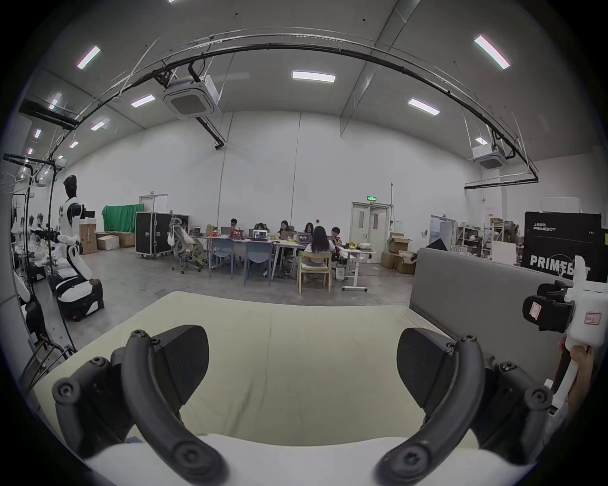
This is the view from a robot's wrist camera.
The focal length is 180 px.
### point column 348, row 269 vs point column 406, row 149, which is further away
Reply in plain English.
Of point column 348, row 269 and point column 406, row 149, the more distant from the viewpoint is point column 406, row 149.

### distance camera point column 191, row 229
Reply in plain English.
By my estimate, point column 191, row 229 is 3.88 m from the camera.

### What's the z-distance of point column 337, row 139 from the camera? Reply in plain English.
Seen from the camera, point column 337, row 139 lies at a depth of 5.90 m.

